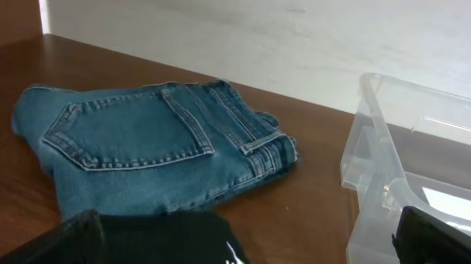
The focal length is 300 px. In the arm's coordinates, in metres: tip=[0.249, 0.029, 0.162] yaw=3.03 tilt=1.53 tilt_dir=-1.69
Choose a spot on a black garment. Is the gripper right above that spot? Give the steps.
Black garment: at (168, 249)
Going straight down, the gripper lands: below the picture
Gap right in the picture ~ -0.039 m
Gap up in the picture ~ 0.093 m
Picture right, in the arm's axes = (cos(yaw), sin(yaw)) = (cos(3.03), sin(3.03)) = (-0.994, 0.111)
Picture up, in the arm's axes = (-sin(yaw), cos(yaw)) = (-0.111, -0.994)
Move = gap right * picture right + gap up * picture up = -0.039 * (-0.994, 0.111) + 0.093 * (-0.111, -0.994) = (0.028, -0.097) m
New position = tip + move = (0.249, 0.029) + (0.028, -0.097) = (0.277, -0.068) m
Distance to move = sqrt(0.028**2 + (-0.097)**2) = 0.101 m
Lined up (within 0.02 m)? 0.101 >= 0.02, so no
